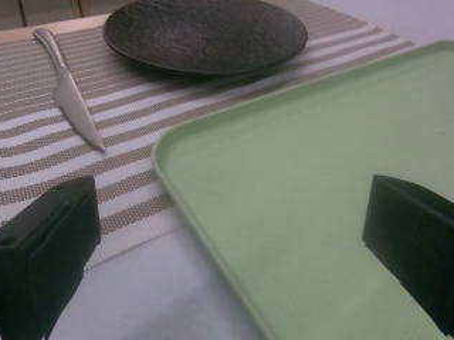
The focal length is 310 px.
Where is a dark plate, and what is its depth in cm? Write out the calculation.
Position in the image: (192, 37)
Edge pixels: (105, 37), (307, 37)
Apparent size = 307 - 105 = 202 px
Physical size ≈ 19.8 cm
Depth = focal length * physical size / apparent size = 310 * 19.8 / 202 = 30.4 cm
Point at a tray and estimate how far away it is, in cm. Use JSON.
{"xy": [267, 166], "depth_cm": 20.6}
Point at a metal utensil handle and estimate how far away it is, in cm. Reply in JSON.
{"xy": [43, 34], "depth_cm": 33.5}
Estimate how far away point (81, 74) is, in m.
0.285
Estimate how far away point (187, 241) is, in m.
0.168
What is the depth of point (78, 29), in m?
0.355
